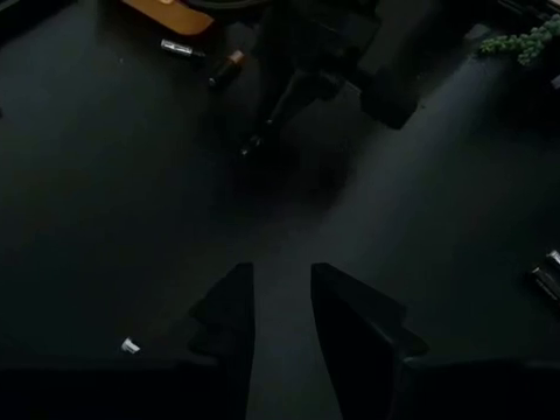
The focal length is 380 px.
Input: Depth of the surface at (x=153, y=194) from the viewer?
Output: 11.8 inches.
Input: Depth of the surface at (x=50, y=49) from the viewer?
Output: 13.4 inches.
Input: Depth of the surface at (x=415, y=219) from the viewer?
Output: 13.9 inches.
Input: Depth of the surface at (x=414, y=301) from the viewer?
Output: 12.5 inches.
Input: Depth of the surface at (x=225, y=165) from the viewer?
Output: 13.0 inches.
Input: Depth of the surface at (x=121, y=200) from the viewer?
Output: 11.5 inches.
